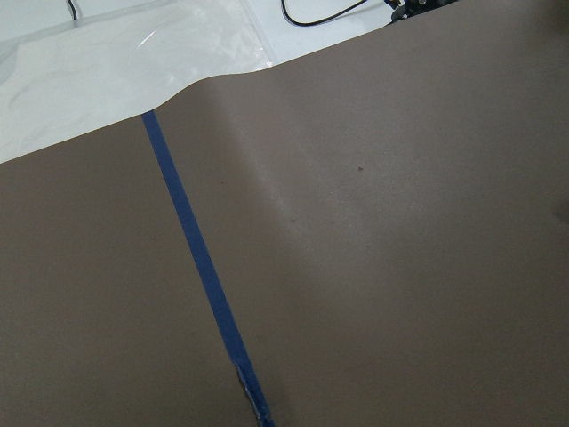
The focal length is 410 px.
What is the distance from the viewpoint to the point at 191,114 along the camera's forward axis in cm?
31.2

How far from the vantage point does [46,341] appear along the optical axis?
24.2 centimetres

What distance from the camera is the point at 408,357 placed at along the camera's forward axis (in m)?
0.228

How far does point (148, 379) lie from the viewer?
23.0 cm

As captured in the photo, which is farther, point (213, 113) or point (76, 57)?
point (76, 57)

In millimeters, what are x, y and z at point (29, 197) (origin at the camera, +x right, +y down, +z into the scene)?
(-178, -12, 287)

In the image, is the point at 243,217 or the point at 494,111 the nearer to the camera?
the point at 243,217

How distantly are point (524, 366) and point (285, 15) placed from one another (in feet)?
1.528

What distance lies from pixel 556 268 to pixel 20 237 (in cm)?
33.9

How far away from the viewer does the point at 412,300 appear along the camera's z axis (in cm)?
24.2

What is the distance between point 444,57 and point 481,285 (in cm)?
18.9

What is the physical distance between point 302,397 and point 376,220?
0.380ft

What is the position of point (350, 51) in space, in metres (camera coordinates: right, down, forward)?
(0.054, -0.135, 0.339)

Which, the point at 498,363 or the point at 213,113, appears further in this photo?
the point at 213,113

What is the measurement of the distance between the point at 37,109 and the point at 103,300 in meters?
0.315

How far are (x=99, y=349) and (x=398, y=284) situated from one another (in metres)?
0.179

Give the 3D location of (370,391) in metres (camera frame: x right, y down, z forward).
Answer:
(0.046, 0.094, 0.221)

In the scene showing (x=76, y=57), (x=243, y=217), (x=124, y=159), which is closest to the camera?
(x=243, y=217)

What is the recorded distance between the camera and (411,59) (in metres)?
0.331

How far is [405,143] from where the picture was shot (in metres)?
0.294

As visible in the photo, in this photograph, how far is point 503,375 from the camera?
222mm

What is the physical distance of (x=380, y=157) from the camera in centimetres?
28.9

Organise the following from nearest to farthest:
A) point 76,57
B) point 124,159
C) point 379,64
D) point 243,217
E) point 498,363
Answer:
1. point 498,363
2. point 243,217
3. point 124,159
4. point 379,64
5. point 76,57
